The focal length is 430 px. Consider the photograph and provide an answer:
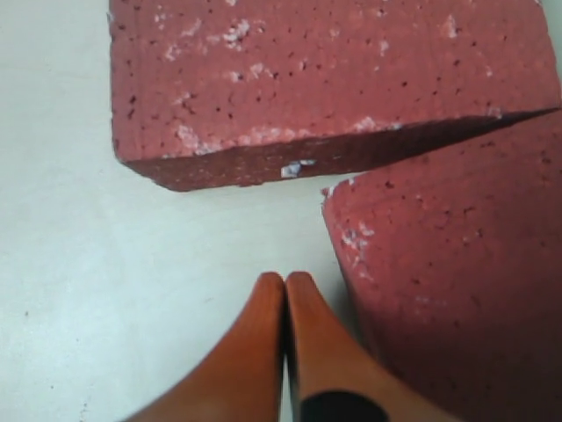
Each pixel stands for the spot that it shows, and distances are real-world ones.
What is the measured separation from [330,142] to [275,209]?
0.128 ft

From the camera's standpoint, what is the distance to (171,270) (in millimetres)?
156

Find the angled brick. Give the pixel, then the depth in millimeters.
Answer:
(325, 79), 126 millimeters

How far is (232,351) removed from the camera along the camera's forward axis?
7.8cm

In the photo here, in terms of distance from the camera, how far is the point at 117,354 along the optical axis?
15.1 cm

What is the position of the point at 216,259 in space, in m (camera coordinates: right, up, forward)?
(-0.023, -0.025, 0.155)

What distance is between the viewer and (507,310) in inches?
4.07

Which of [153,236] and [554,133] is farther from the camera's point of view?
[153,236]

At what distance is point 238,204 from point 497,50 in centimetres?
9.6

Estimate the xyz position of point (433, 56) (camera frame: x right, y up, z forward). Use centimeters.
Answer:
(4.4, 3.8, 12.5)

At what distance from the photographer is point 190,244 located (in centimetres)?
15.7

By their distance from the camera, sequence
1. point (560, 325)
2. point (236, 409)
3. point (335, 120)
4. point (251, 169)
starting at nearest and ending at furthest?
point (236, 409) < point (560, 325) < point (335, 120) < point (251, 169)

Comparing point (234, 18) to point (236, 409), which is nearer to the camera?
point (236, 409)

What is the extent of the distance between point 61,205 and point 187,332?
0.219ft

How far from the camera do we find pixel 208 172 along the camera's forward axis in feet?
0.477

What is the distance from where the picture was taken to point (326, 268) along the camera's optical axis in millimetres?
152

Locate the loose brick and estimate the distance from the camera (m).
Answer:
(457, 291), 0.105 m

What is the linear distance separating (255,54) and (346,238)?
0.198ft

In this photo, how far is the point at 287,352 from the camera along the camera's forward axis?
3.97 inches
